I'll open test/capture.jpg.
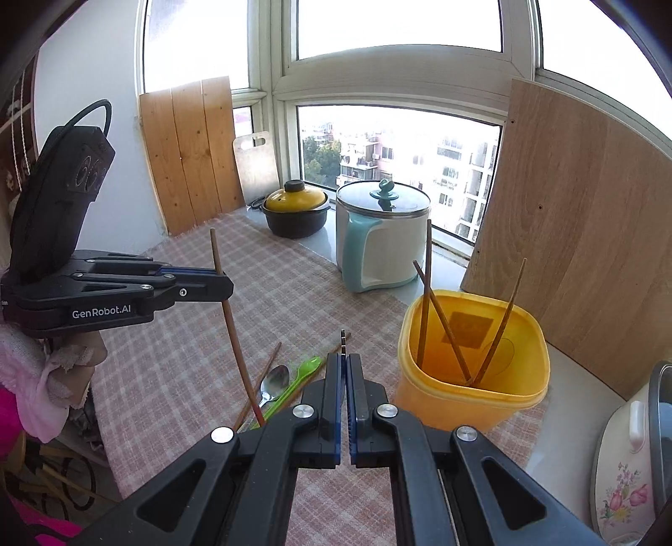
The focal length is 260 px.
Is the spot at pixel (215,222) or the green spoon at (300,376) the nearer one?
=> green spoon at (300,376)
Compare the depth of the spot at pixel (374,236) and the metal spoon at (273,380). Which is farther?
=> spot at pixel (374,236)
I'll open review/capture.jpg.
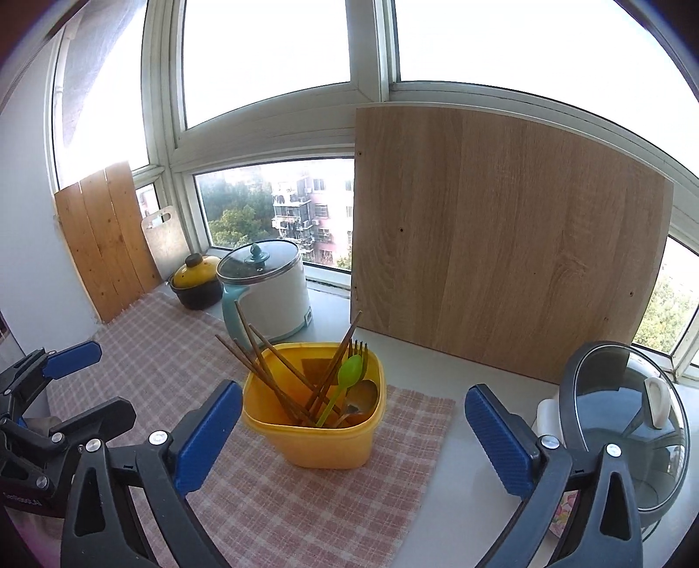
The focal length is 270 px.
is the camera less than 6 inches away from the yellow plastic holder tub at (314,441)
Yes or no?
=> no
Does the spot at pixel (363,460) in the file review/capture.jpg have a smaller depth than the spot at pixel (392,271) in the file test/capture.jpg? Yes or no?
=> yes
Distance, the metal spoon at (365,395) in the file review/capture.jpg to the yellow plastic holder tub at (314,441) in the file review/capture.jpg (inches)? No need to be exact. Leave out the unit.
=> 3
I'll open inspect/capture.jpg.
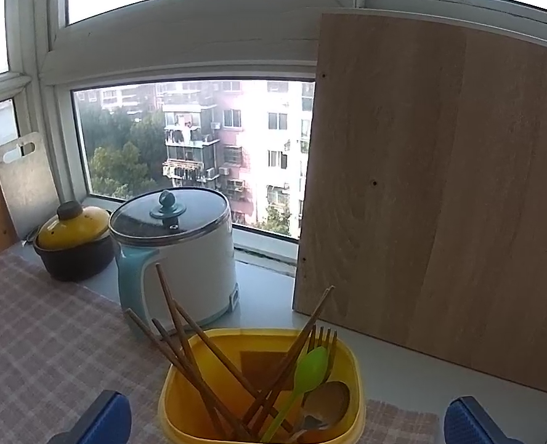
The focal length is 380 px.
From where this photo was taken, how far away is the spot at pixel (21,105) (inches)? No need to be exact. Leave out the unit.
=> 30
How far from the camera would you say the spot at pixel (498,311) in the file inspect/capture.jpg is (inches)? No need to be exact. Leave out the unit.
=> 16
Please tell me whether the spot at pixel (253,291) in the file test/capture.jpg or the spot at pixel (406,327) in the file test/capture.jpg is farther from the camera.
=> spot at pixel (253,291) in the file test/capture.jpg
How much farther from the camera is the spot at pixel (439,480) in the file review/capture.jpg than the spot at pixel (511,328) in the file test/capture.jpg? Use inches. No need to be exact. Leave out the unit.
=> 2
